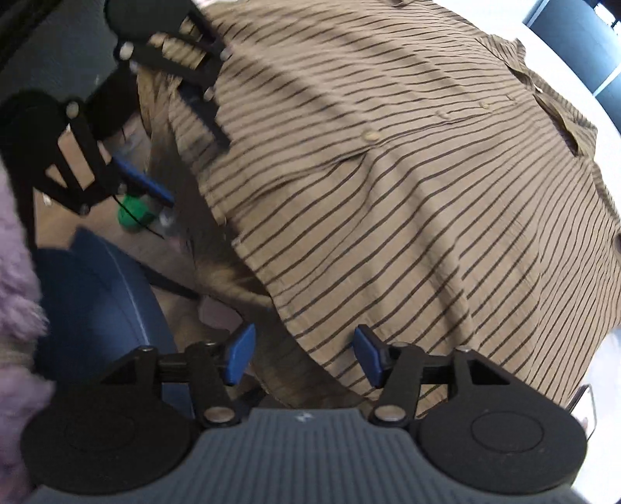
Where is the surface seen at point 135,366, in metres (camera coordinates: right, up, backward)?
(-0.053, -0.033, -0.074)

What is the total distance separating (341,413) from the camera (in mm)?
56

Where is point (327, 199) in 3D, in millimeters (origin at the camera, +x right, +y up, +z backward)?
(14, 39, -178)

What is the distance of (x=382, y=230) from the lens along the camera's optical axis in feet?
0.564

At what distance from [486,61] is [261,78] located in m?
0.414

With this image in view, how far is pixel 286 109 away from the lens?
200mm

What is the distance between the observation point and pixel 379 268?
0.165m

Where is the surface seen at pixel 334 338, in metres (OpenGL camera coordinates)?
(0.016, -0.044, -0.160)

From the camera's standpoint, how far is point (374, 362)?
0.310ft

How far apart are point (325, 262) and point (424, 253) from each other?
0.208 feet

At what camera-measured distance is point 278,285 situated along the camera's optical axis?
0.567 ft

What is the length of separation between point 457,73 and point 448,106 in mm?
99

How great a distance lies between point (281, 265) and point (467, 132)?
0.221m

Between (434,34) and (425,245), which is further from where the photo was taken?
(434,34)

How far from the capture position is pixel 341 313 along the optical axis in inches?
6.38

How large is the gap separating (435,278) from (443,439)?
0.439 ft

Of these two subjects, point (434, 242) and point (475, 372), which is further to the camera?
point (434, 242)

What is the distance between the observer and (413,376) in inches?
2.85

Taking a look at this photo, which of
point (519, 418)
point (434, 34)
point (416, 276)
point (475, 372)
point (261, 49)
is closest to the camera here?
point (519, 418)

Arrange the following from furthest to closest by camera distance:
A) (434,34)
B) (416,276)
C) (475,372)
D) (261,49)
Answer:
(434,34)
(261,49)
(416,276)
(475,372)

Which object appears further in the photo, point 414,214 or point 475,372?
point 414,214

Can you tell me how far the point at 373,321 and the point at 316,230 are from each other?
65mm

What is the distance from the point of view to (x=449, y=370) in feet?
0.259
